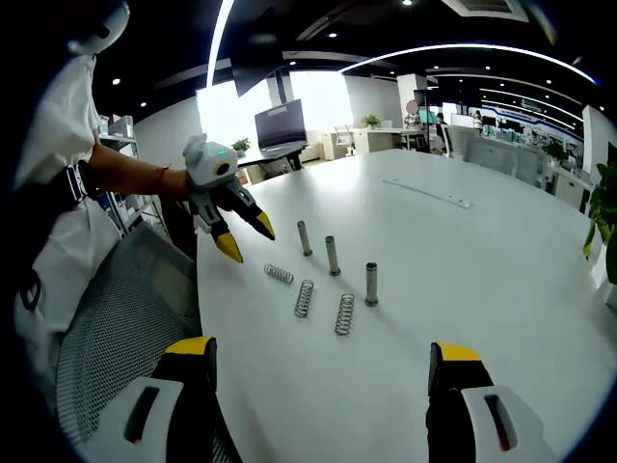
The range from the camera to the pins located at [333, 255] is 27 cm.
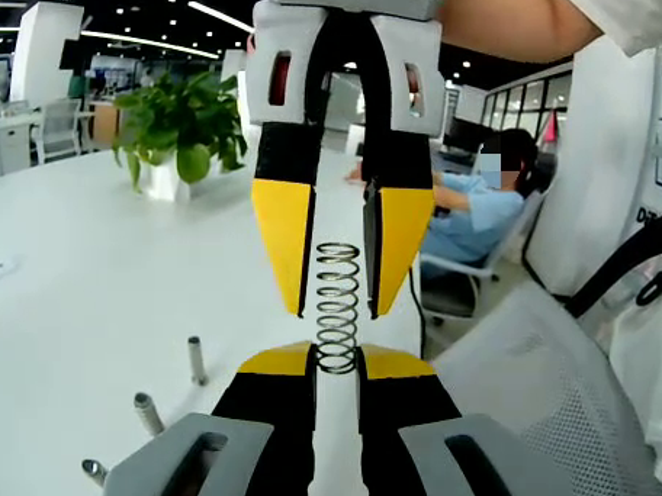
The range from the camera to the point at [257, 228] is 60 cm.
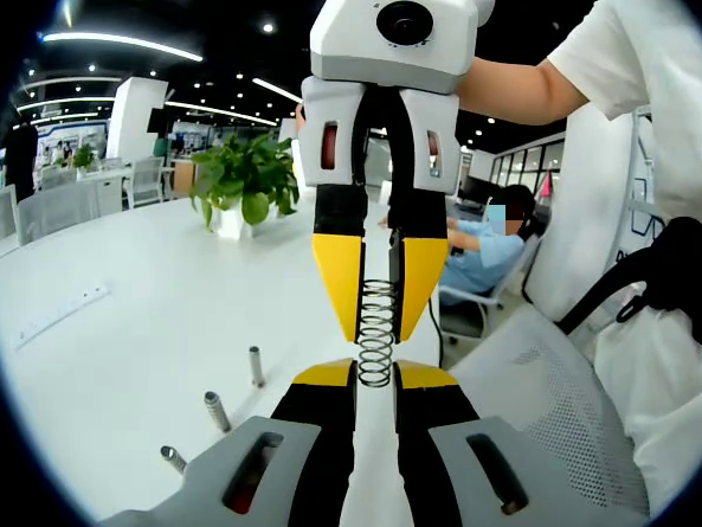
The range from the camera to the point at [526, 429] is 15 cm.
